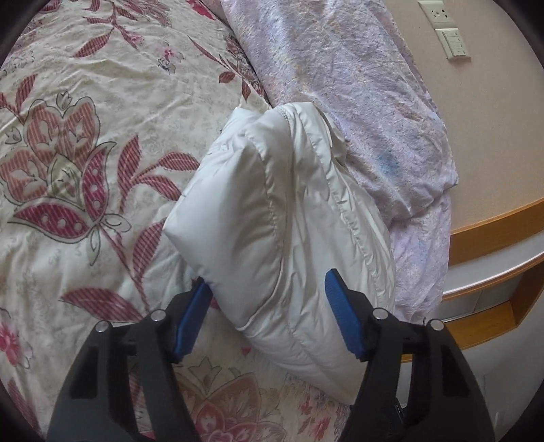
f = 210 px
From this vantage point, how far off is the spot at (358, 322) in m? 0.073
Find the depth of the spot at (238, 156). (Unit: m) 0.099
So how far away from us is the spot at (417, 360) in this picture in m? 0.057
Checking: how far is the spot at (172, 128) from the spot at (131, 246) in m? 0.085
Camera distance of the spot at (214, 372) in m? 0.105
